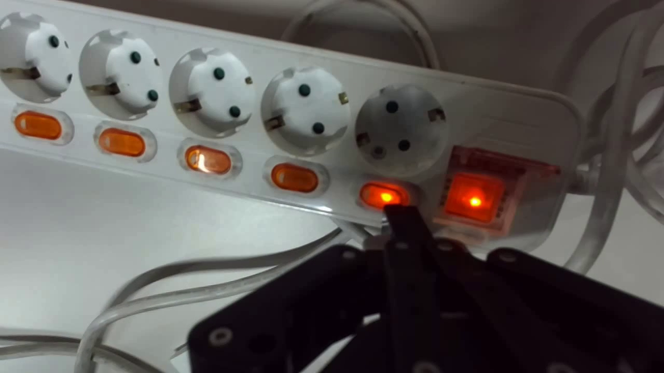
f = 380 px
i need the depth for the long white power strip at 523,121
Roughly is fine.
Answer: about 16 centimeters
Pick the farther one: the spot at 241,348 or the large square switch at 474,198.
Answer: the large square switch at 474,198
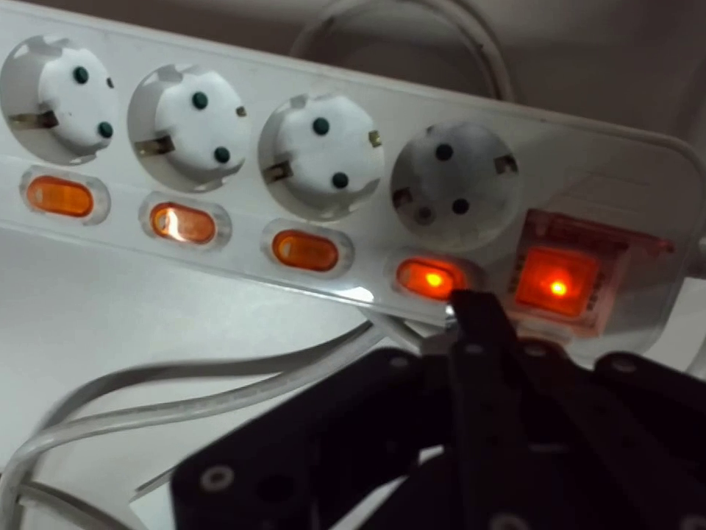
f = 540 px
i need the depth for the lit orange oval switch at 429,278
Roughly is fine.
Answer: about 18 centimeters
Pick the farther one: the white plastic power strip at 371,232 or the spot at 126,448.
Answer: the spot at 126,448
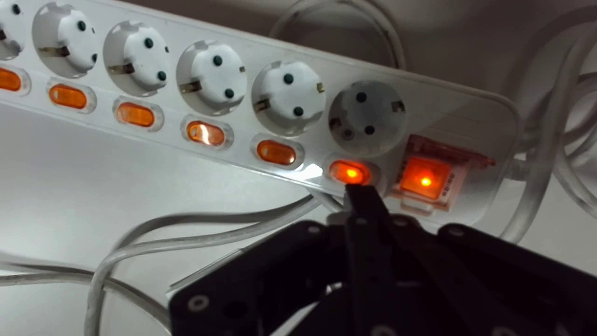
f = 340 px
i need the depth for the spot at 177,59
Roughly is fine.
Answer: about 18 centimeters
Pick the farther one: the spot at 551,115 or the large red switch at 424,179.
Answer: the large red switch at 424,179
